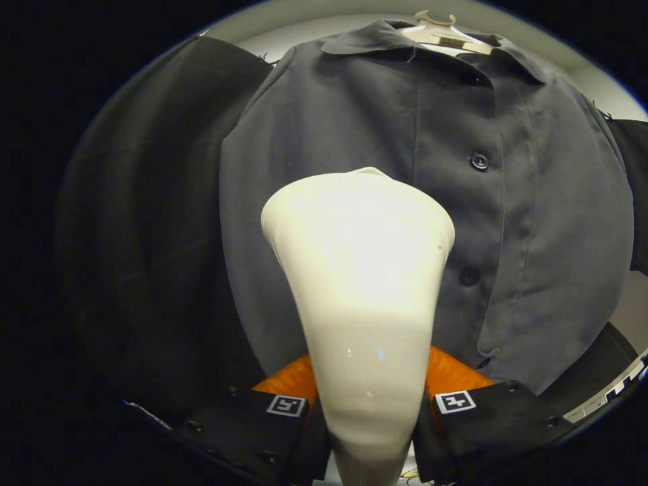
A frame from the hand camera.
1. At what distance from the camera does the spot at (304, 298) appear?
Approximately 92 millimeters.
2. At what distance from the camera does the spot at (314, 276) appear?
Approximately 89 millimeters.
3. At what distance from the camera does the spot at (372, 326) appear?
Approximately 77 millimeters.
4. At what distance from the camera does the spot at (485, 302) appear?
Approximately 137 millimeters.
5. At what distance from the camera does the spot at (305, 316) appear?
Approximately 91 millimeters.
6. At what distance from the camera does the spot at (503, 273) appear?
Approximately 132 millimeters.
